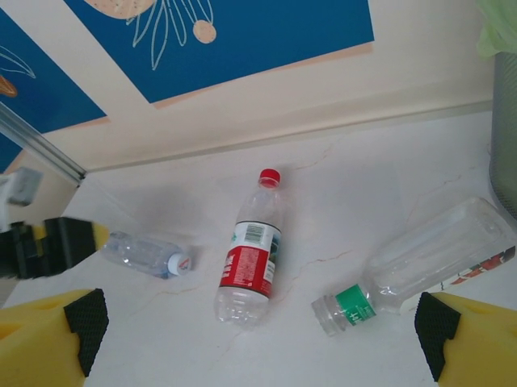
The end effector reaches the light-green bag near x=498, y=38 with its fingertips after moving 16.7 centimeters to the right, 7.0 centimeters up and 18.0 centimeters forward.
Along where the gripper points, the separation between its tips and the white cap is 29.3 centimeters.
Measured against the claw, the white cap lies left.
